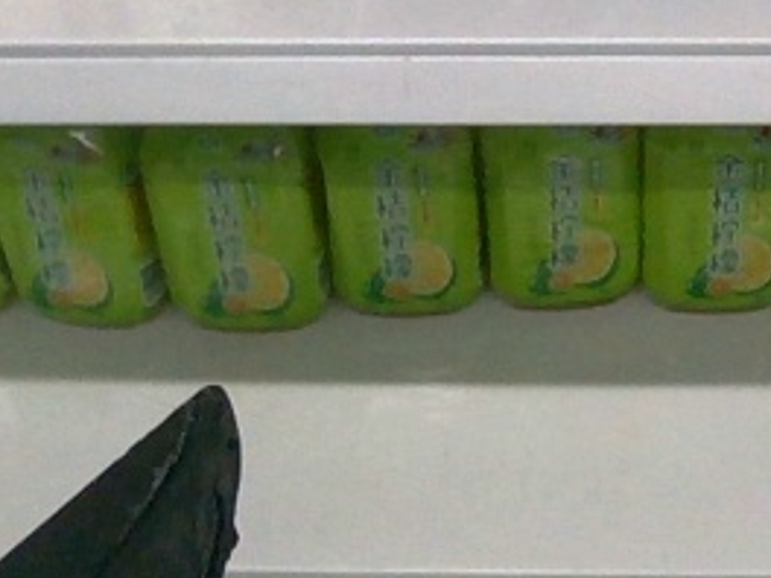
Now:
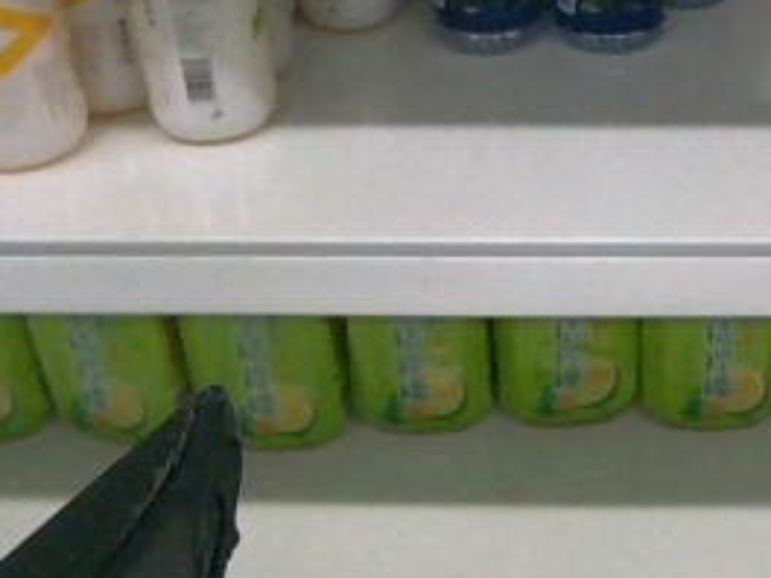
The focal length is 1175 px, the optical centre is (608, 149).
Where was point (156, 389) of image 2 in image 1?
[121, 264]
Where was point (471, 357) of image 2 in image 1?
[461, 230]
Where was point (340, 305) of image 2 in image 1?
[316, 110]
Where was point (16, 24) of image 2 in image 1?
out of view
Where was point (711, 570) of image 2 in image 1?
[719, 447]
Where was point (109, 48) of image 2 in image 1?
out of view
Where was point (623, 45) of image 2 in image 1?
out of view
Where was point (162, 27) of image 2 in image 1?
out of view
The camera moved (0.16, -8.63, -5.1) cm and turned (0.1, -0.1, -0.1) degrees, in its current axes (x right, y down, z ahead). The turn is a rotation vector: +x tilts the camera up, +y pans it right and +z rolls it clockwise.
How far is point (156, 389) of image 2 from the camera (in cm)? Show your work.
Match in image 1: (121, 264)
Lens distortion: small
With the camera's turn undone = (121, 264) rotated by (-0.1, 0.1, 0.1) degrees = (123, 265)
Shift in y = 265 − 389 = -124 px
Pixels from centre = 265 − 149 = 116 px
Depth = (focal length × move down − pixels from centre × move ahead) ÷ shift = (1175 × (-8.63) − 116 × (-5.1)) ÷ (-124) = (-10140.25 − (-591.6)) ÷ (-124) = -9548.65 ÷ (-124) = 77.0 cm
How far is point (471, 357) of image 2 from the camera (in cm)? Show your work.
Match in image 1: (461, 230)
Lens distortion: small
With the camera's turn undone = (461, 230) rotated by (-0.1, 0.1, 0.1) degrees = (463, 232)
Shift in y = 232 − 357 = -125 px
Pixels from centre = 232 − 149 = 83 px
Depth = (focal length × move down − pixels from centre × move ahead) ÷ shift = (1175 × (-8.63) − 83 × (-5.1)) ÷ (-125) = (-10140.25 − (-423.3)) ÷ (-125) = -9716.95 ÷ (-125) = 77.7 cm
